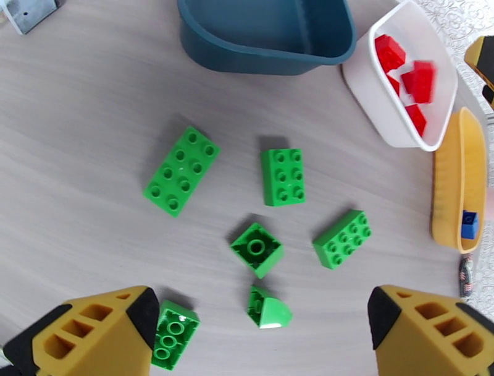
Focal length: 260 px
- When the green lego @ 172,185 is moved to the green brick @ 281,163, does it go right or left in the photo?
A: left
B: right
- B
- In screen terms, is the white tub @ 407,24 up or down from the green lego @ 172,185?
A: down
B: up
- B
- If a person carried the green lego @ 172,185 to the white tub @ 407,24, would they be moving it farther from the camera or closer to the camera?
A: farther
B: closer
- A
